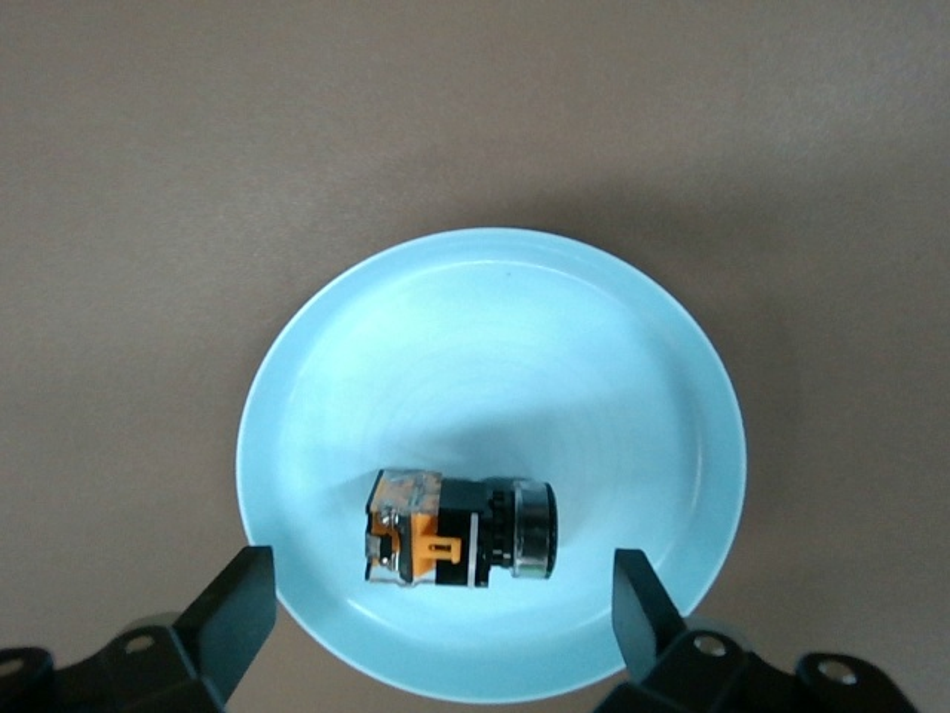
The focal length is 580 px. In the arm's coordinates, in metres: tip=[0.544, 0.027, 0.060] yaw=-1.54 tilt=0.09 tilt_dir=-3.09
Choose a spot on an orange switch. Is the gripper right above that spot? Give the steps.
Orange switch: pixel (453, 529)
Spot straight below the gripper: (449, 529)
Offset right in the image ~ 0.002 m
Offset up in the image ~ 0.000 m
Image right, in the arm's axes = (cos(yaw), sin(yaw)) = (cos(-1.54), sin(-1.54)) = (0.031, -1.000)
Image up, in the arm's axes = (-sin(yaw), cos(yaw)) = (1.000, 0.031)
Move = offset right * image right + offset up * image up = 0.002 * (0.031, -1.000) + 0.000 * (1.000, 0.031) = (0.000, -0.002) m
Target = tip + move = (0.544, 0.027) + (0.000, -0.002) = (0.544, 0.025) m
Distance to move = sqrt(0.000**2 + (-0.002)**2) = 0.002 m
Lined up (within 0.02 m)? 0.002 < 0.02, so yes
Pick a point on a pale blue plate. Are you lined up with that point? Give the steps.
Pale blue plate: pixel (490, 358)
Spot straight below the gripper: (449, 529)
Offset right in the image ~ 0.016 m
Offset up in the image ~ 0.054 m
Image right, in the arm's axes = (cos(yaw), sin(yaw)) = (cos(-1.54), sin(-1.54)) = (0.031, -1.000)
Image up, in the arm's axes = (-sin(yaw), cos(yaw)) = (1.000, 0.031)
Move = offset right * image right + offset up * image up = 0.016 * (0.031, -1.000) + 0.054 * (1.000, 0.031) = (0.054, -0.014) m
Target = tip + move = (0.544, 0.027) + (0.054, -0.014) = (0.598, 0.013) m
Distance to move = sqrt(0.054**2 + (-0.014)**2) = 0.056 m
Lined up (within 0.02 m)? 0.056 >= 0.02, so no
